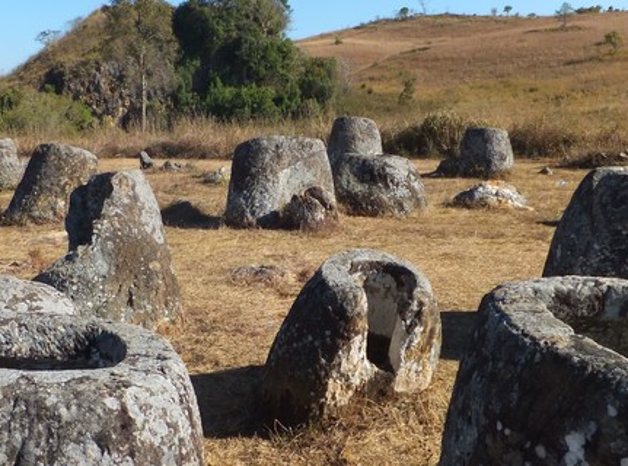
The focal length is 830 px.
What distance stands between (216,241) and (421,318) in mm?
6532

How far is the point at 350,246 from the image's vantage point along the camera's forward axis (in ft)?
38.7

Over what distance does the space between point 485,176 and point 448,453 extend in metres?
16.4

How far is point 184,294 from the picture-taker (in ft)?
29.5

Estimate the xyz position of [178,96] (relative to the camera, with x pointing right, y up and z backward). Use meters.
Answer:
(-5.72, 5.72, -34.97)

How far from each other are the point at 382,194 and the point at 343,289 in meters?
8.99

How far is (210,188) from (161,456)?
14737 millimetres

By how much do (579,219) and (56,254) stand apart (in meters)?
7.22

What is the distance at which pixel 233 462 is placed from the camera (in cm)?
508

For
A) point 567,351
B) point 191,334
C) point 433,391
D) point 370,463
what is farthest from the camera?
point 191,334

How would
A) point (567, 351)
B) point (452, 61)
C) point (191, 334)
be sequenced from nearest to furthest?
point (567, 351), point (191, 334), point (452, 61)

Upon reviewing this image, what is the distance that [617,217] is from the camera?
6029mm

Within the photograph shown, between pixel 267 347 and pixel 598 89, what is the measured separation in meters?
36.9

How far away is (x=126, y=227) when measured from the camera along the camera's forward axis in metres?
7.52

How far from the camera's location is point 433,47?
66.1 metres

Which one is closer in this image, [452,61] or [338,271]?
[338,271]

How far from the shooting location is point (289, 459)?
16.8 ft

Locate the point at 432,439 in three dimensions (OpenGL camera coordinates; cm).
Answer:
(75, -133, -540)

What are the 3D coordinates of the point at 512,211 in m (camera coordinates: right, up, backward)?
(3.32, 0.34, -14.57)

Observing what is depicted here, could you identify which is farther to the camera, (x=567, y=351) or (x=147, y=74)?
(x=147, y=74)

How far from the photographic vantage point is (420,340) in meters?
5.94

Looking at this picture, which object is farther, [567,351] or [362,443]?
[362,443]

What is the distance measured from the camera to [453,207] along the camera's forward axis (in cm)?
1501
